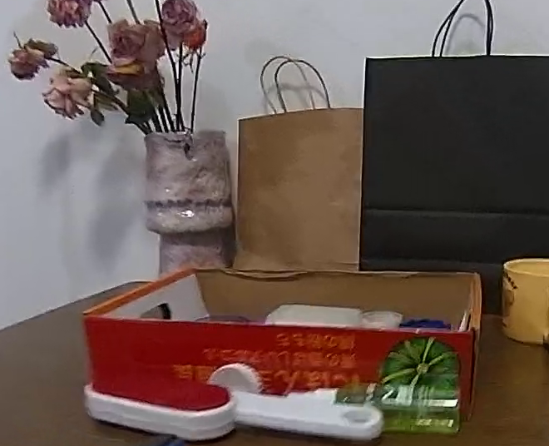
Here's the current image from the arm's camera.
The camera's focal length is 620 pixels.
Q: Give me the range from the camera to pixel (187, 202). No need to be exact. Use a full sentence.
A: Pixel (187, 202) appears at a camera distance of 90 centimetres.
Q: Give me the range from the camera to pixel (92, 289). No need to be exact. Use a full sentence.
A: Pixel (92, 289) appears at a camera distance of 115 centimetres.
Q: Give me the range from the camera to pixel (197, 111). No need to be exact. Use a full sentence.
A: Pixel (197, 111) appears at a camera distance of 101 centimetres.
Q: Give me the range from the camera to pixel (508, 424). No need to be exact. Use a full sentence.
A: Pixel (508, 424) appears at a camera distance of 41 centimetres.
